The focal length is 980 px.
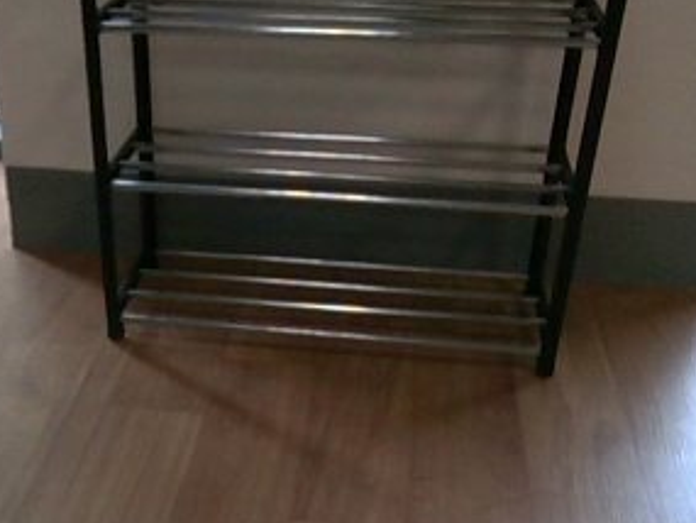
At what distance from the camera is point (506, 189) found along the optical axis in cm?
130.6

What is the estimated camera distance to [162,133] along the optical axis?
1.294 m

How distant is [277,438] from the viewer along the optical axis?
3.132 feet

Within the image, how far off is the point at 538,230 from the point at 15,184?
0.709 meters

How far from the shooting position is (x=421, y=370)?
1.097 m

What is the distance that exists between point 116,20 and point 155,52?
0.550 feet

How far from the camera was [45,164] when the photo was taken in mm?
1324

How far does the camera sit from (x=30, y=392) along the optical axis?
0.997 meters

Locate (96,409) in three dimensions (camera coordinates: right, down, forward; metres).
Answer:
(-0.261, 0.152, 0.979)

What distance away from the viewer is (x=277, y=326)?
1.158 metres

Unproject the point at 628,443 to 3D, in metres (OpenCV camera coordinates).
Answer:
(0.278, 0.183, 0.998)

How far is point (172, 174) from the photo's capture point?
1301 millimetres

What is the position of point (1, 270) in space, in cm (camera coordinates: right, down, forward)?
(-45.6, 0.9, 124.6)

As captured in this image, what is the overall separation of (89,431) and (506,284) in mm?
613

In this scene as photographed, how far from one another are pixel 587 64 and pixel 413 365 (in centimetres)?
43.2

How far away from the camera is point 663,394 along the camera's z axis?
42.78 inches
